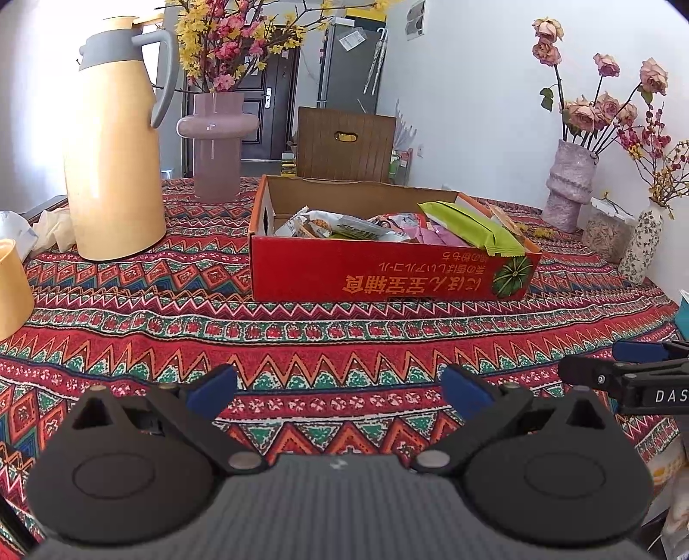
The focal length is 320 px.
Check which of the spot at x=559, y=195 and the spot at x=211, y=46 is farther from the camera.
spot at x=559, y=195

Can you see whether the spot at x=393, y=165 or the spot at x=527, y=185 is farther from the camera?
spot at x=393, y=165

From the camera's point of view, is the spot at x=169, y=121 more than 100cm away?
Yes

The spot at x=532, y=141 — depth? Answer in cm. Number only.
95.4

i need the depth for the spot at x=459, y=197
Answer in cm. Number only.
50.2

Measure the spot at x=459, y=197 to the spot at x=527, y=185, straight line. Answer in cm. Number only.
75.6

